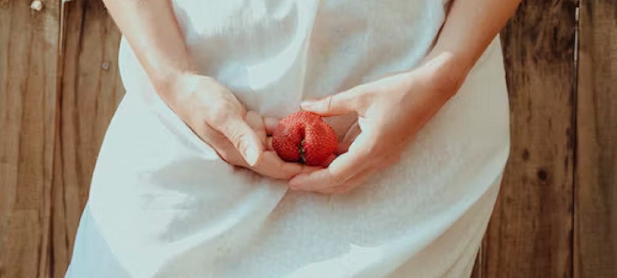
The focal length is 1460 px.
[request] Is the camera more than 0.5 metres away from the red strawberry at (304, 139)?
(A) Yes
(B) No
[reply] A
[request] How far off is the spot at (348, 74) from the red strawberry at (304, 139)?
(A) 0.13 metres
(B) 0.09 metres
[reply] B
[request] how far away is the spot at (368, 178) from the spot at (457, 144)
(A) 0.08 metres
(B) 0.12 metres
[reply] A
